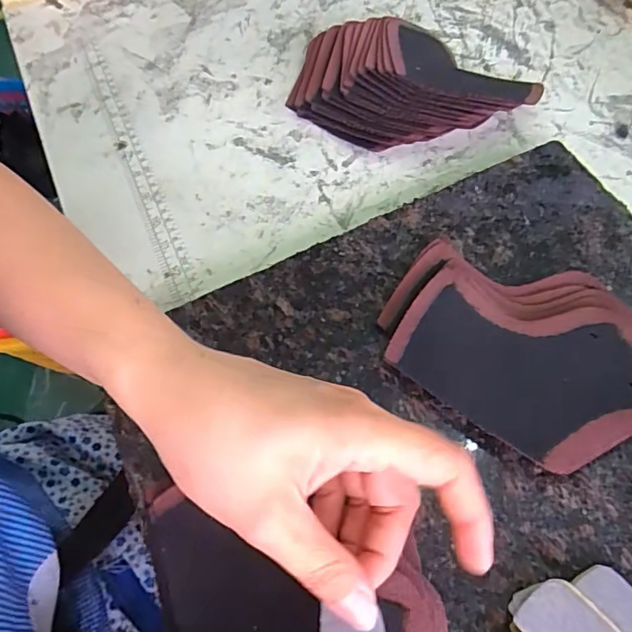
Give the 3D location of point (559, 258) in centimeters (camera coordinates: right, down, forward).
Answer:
(15.9, -3.8, 32.0)

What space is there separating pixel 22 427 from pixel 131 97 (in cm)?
29.7

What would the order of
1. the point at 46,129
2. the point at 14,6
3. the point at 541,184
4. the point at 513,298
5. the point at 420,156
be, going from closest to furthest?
the point at 513,298, the point at 541,184, the point at 420,156, the point at 46,129, the point at 14,6

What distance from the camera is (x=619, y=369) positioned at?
0.265 m

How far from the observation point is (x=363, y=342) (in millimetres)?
312

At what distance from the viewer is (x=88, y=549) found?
33.8 centimetres

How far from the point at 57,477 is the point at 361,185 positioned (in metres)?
0.306

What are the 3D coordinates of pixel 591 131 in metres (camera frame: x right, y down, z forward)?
(0.219, -0.146, 0.391)

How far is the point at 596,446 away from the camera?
0.806 ft

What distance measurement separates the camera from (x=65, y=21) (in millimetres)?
537

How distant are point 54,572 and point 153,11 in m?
0.508

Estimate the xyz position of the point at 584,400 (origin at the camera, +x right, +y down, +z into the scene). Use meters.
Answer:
(0.143, 0.045, 0.259)

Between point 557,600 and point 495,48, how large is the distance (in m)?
0.437

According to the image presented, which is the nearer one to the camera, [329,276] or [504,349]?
[504,349]

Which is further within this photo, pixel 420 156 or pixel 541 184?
pixel 420 156

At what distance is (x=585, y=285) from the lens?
0.303 meters

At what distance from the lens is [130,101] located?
47.3cm

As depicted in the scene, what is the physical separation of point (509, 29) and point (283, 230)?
0.293 m

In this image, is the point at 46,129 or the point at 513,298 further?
the point at 46,129

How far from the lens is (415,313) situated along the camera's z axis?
297mm

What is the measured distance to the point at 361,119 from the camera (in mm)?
407

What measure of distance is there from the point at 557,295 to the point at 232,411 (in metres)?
0.214

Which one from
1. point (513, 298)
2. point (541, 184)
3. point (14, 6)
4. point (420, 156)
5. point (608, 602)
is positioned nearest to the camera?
point (608, 602)
